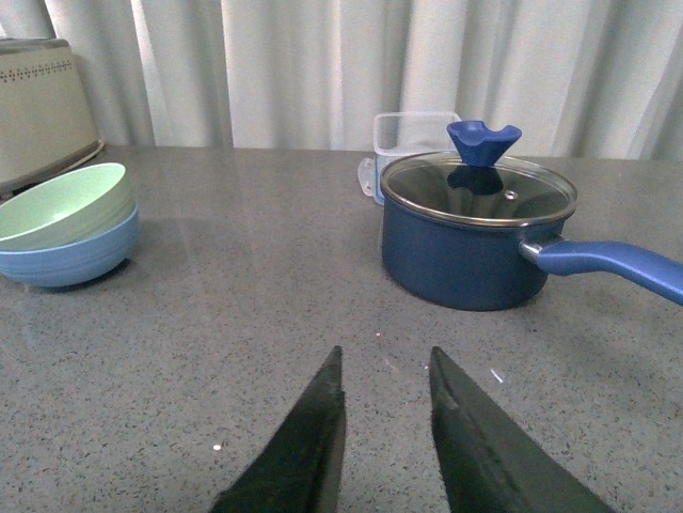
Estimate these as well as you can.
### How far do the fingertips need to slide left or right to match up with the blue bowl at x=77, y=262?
24.1 cm to the left

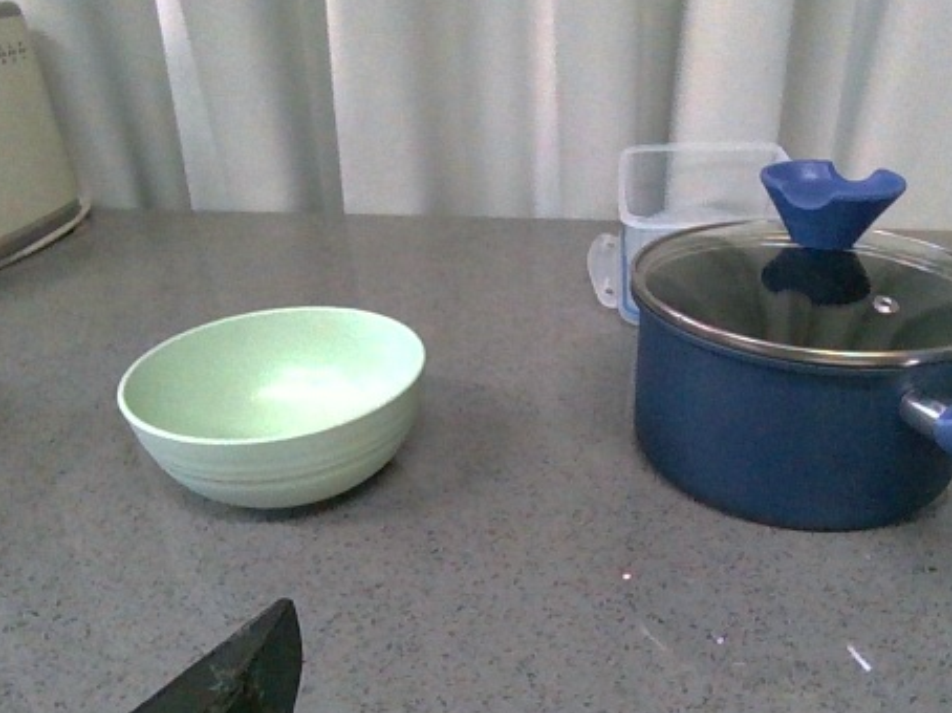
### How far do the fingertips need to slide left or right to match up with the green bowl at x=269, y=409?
16.3 cm to the left

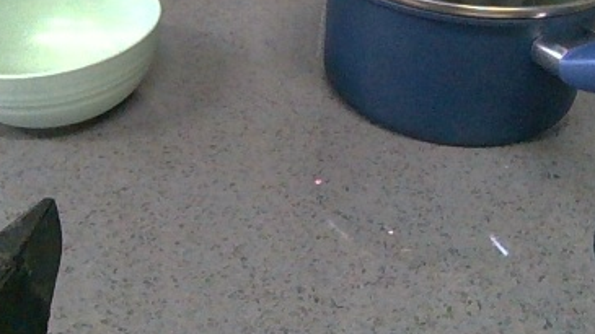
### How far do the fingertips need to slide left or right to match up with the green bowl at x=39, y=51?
16.1 cm to the left

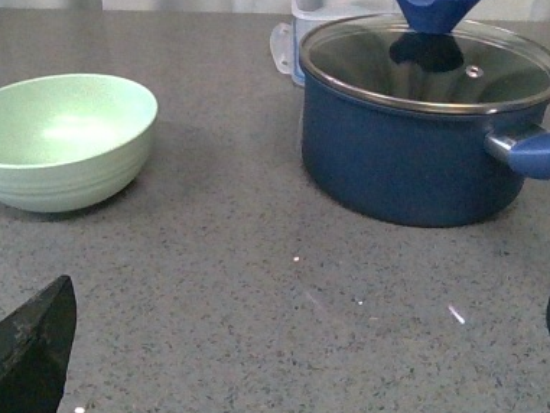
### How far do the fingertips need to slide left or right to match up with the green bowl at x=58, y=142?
16.0 cm to the left

